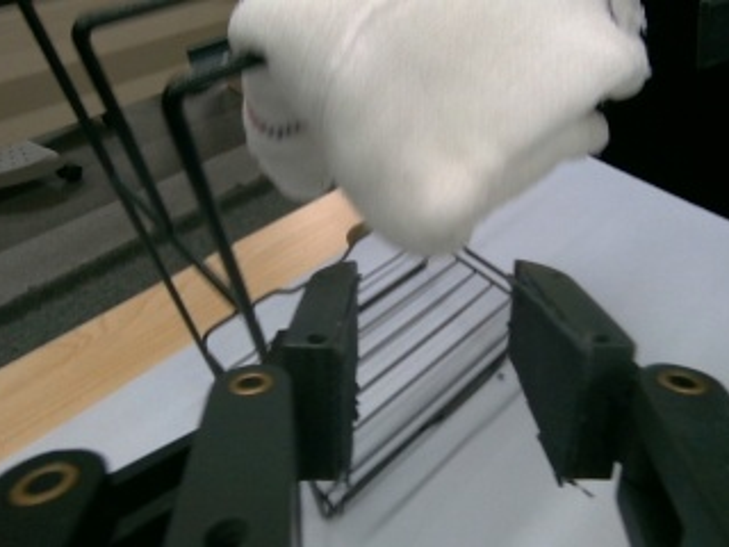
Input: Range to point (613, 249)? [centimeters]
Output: ~44.2 centimetres.
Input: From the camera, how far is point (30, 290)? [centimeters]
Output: ~129.9 centimetres.
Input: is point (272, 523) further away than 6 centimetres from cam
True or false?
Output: False.
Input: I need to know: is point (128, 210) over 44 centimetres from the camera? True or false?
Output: False.
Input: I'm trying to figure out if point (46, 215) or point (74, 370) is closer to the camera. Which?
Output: Point (74, 370).
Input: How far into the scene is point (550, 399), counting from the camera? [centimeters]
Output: ~8.1 centimetres.
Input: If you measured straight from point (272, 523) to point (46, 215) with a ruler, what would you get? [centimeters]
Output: ~174.9 centimetres.
